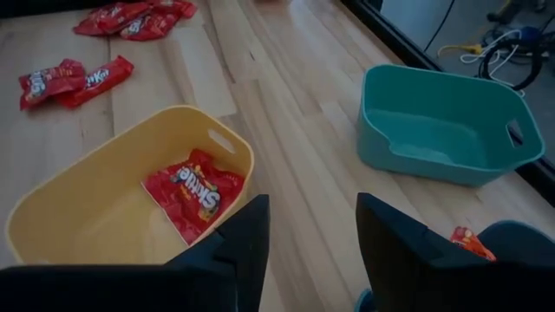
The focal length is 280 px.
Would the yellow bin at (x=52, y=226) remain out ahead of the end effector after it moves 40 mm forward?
Yep.
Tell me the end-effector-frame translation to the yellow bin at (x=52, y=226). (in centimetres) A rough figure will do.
Go 18 cm left, 6 cm down and 8 cm forward.
